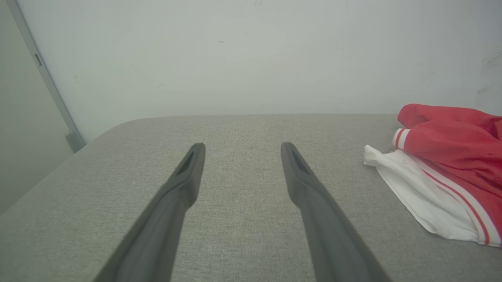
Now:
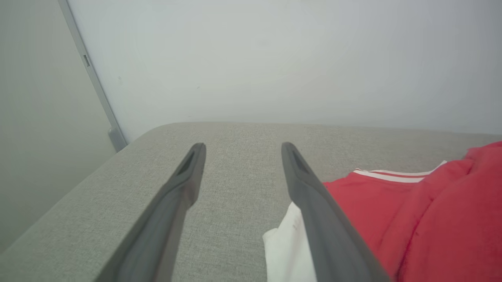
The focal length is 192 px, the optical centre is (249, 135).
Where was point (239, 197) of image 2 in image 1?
[203, 173]
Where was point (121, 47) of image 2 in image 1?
[77, 46]
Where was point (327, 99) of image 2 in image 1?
[283, 92]
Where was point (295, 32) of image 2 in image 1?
[250, 32]
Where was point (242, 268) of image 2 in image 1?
[207, 224]
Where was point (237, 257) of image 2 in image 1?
[203, 216]
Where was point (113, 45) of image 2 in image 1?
[68, 43]
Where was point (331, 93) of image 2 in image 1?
[286, 86]
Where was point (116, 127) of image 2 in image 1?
[73, 129]
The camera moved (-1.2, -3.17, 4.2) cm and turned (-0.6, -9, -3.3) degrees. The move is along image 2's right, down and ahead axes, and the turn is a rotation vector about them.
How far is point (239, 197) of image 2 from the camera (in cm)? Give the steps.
Same point in image 1: (203, 173)
Lens distortion: small
Without the rotation = (203, 173) rotated by (0.6, 9, 3.3) degrees = (232, 168)
Disparity in y = 168 − 197 = -29 px
Pixels from centre = 168 − 135 = 33 px
Depth = (focal length × move down − pixels from centre × move ahead) ÷ disparity = (192 × (-3.17) − 33 × 4.2) ÷ (-29) = (-608.64 − 138.6) ÷ (-29) = -747.24 ÷ (-29) = 25.8 cm
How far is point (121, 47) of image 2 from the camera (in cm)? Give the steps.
Same point in image 1: (77, 46)
Lens distortion: too large to triangulate
Estimated depth ≈ 61.0 cm
